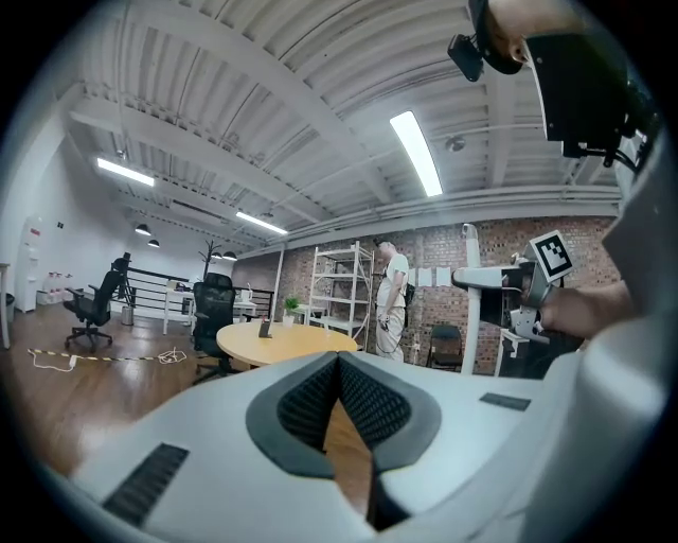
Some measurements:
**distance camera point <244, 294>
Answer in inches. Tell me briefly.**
Point <244, 294> is at a depth of 158 in.

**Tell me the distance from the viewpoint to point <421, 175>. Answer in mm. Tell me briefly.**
The camera sees point <421, 175> at a depth of 2252 mm.

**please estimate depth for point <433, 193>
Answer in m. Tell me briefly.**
Point <433, 193> lies at roughly 2.63 m from the camera.

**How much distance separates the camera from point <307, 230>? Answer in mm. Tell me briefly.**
The z-distance from the camera to point <307, 230> is 5973 mm.

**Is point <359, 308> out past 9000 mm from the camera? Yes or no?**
No.

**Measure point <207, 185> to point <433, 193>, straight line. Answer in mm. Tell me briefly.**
Measured in 3D, the distance from point <207, 185> to point <433, 193> is 6336 mm.

